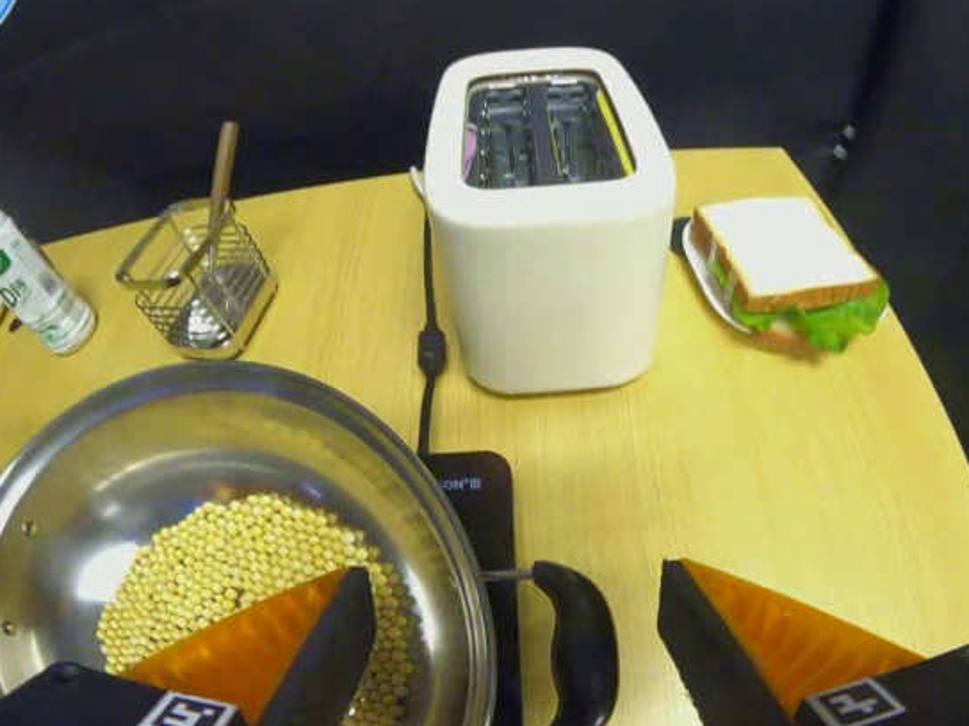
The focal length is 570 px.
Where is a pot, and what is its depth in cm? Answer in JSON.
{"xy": [209, 429], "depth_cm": 25.8}
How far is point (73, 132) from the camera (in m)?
0.558
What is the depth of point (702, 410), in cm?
34.0
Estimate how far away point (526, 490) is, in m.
0.319
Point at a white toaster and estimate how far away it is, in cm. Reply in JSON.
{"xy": [549, 159], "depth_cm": 28.2}
